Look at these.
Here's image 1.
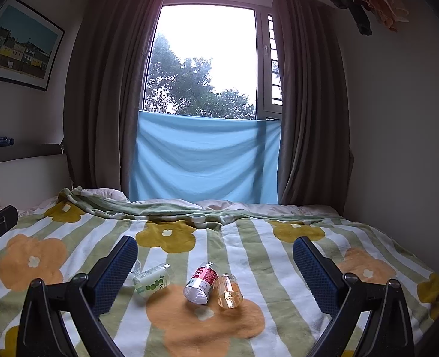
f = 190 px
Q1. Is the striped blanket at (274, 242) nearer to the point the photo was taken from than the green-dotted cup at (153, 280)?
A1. no

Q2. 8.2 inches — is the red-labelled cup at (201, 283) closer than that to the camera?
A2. no

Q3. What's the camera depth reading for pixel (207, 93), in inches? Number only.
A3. 50.1

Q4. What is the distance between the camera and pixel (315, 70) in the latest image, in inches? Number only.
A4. 41.7

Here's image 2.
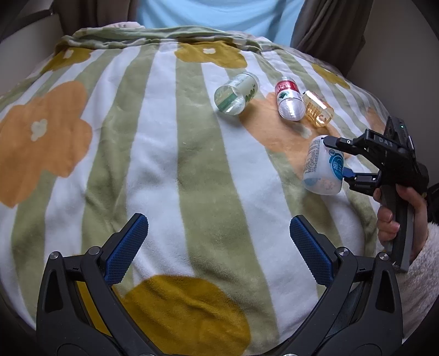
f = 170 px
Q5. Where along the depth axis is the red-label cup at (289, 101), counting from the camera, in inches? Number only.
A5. 12.4

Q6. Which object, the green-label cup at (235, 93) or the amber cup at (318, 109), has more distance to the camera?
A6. amber cup

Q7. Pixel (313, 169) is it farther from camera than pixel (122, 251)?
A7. yes

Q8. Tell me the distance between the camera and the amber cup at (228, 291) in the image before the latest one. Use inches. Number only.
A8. 14.5

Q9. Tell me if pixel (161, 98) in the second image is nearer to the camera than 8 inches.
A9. no

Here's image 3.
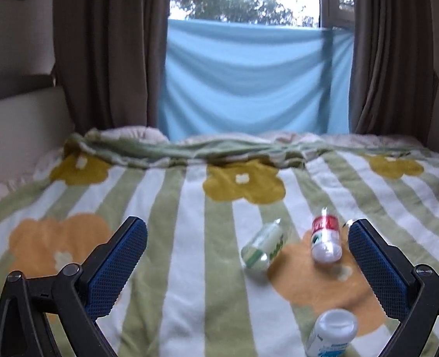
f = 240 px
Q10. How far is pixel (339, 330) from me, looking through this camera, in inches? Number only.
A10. 9.3

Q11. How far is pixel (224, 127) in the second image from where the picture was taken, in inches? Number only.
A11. 11.3

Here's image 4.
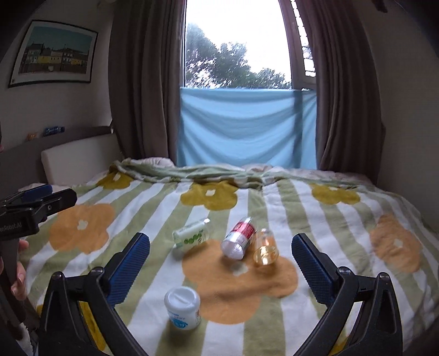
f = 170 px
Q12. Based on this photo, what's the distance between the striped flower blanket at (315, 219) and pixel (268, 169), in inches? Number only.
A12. 20.0

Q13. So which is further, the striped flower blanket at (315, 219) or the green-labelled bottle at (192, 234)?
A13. striped flower blanket

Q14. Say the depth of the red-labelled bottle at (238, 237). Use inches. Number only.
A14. 15.9

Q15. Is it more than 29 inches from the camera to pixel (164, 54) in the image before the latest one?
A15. yes

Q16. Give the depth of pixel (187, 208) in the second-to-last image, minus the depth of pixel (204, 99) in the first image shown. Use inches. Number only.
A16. -26.3

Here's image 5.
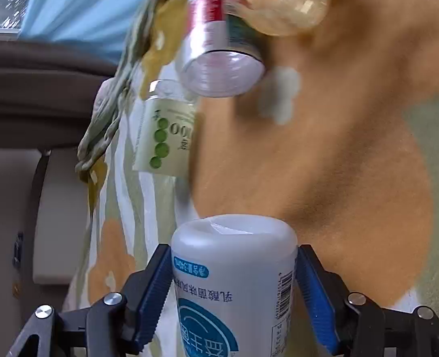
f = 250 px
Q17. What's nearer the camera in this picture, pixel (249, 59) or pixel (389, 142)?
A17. pixel (389, 142)

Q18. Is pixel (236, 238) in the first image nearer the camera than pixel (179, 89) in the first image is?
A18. yes

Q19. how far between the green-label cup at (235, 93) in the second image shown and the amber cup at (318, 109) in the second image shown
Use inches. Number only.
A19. 7.8

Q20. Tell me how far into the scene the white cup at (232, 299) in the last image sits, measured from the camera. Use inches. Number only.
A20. 3.6

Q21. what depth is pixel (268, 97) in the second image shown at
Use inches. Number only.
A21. 15.3

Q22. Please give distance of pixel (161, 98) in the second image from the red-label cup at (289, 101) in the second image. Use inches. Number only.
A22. 10.4

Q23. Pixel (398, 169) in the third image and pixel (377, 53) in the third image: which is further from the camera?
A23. pixel (377, 53) in the third image

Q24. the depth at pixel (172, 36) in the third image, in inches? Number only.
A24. 41.6

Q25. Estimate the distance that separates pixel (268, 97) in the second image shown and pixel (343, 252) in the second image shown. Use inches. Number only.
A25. 15.8

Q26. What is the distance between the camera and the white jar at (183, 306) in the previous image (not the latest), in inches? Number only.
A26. 8.3

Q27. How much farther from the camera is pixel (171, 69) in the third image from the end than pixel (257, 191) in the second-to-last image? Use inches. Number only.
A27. 15.3

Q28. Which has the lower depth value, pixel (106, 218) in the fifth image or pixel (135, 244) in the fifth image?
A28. pixel (135, 244) in the fifth image

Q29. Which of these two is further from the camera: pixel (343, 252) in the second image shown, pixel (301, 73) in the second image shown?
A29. pixel (301, 73) in the second image shown

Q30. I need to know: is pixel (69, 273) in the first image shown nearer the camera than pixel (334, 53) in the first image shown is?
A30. yes

